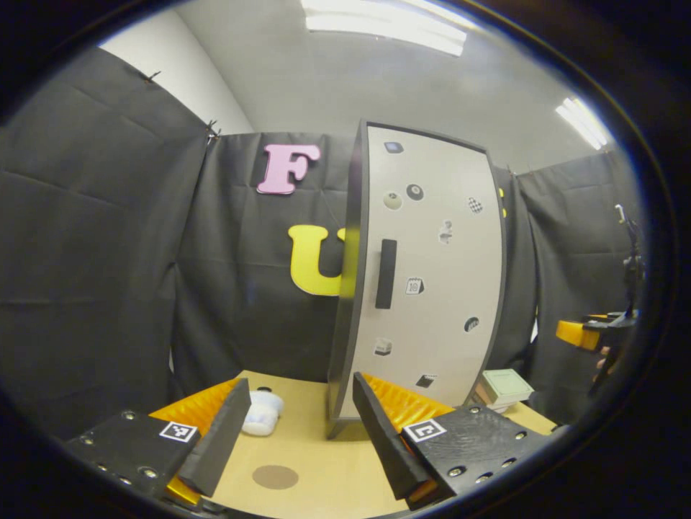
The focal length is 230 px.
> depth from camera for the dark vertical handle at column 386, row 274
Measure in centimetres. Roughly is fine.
43 cm
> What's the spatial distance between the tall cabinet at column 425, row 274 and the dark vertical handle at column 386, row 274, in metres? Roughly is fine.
0.10 m
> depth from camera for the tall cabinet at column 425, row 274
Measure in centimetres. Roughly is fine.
46 cm
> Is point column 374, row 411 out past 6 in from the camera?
No
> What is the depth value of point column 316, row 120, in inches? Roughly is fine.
90 in
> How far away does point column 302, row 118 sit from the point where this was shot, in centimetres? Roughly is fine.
226 cm
